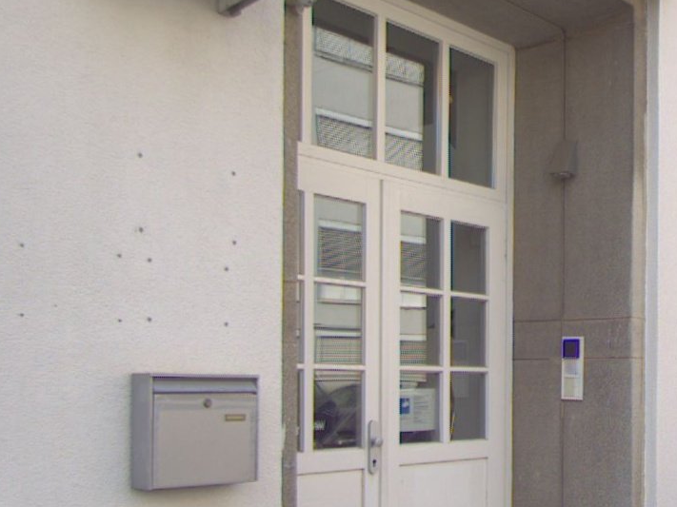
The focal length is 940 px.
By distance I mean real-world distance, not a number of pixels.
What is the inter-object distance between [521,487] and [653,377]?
0.97 m

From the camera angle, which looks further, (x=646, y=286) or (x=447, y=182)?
(x=447, y=182)

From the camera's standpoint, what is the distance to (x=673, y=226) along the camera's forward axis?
4.96 meters

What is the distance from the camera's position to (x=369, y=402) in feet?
15.1

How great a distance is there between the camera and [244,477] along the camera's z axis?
10.3 feet

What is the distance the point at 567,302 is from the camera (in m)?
5.03

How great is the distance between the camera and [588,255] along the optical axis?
4.93 m

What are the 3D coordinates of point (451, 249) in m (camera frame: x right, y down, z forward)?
(0.66, -0.03, 5.52)

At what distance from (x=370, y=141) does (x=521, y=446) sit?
71.5 inches

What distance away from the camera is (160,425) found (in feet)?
9.35

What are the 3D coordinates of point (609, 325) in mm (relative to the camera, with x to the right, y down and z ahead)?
(1431, 353, 4836)

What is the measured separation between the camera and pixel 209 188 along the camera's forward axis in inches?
124

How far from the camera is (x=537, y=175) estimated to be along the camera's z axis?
5.23 meters

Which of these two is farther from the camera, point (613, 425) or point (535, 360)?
point (535, 360)

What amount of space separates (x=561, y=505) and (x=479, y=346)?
3.17ft

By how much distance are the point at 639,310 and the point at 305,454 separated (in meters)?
1.92

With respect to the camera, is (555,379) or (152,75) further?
(555,379)

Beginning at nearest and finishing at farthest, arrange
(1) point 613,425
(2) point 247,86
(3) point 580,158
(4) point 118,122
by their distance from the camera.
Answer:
(4) point 118,122
(2) point 247,86
(1) point 613,425
(3) point 580,158

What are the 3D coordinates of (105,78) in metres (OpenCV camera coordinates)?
(-0.63, -0.46, 2.97)

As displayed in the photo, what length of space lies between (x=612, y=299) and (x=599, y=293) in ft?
0.30

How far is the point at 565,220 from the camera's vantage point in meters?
5.09

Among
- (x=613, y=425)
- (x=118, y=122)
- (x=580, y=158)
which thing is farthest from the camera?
(x=580, y=158)

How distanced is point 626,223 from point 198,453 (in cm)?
278
